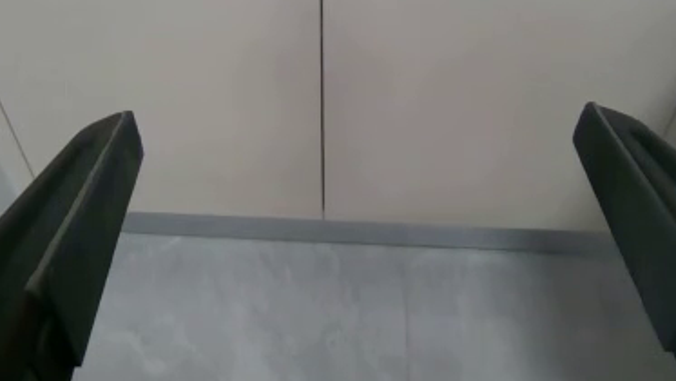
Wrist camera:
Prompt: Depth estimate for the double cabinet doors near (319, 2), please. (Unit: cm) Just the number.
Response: 61.9

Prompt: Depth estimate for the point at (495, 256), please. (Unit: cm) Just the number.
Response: 97.1

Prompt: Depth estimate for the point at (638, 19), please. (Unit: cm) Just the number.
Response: 62.2

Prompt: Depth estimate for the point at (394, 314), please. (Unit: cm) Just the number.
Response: 90.3

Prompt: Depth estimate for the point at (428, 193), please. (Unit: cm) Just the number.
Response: 83.3

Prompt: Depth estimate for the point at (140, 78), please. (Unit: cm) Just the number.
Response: 69.7

